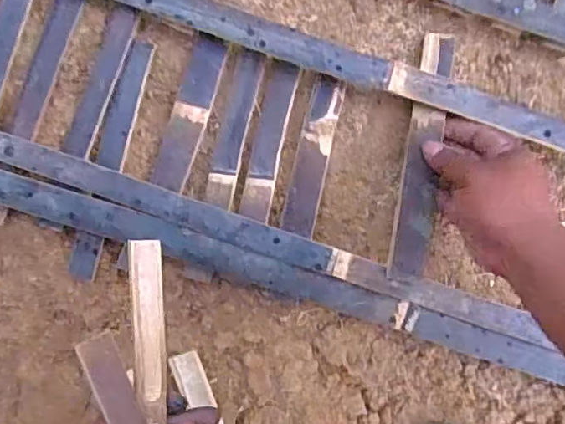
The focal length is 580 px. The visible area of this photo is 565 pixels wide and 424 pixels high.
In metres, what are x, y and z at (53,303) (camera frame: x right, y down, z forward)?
(-0.203, 0.081, 0.519)

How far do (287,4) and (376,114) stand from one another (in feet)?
0.415

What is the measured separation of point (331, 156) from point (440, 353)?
0.202 m

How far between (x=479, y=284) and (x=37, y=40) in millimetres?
446

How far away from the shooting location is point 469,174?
43.6 cm

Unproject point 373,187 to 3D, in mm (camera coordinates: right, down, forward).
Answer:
(82, -22, 521)

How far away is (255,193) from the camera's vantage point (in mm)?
506

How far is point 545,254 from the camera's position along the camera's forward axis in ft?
1.292

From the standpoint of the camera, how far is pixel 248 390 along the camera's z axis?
0.521 metres

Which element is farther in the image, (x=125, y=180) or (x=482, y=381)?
(x=482, y=381)

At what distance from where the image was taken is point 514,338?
0.490m

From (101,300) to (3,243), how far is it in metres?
0.099

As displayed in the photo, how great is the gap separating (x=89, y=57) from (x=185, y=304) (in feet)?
0.769

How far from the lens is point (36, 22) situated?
1.647ft

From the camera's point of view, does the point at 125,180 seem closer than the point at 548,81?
Yes

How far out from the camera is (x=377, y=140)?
520mm

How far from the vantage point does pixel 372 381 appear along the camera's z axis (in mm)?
523

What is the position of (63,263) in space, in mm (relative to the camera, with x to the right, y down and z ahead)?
(-194, 46, 517)

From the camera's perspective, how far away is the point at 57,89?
51.0cm

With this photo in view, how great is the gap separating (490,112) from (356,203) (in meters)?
0.137
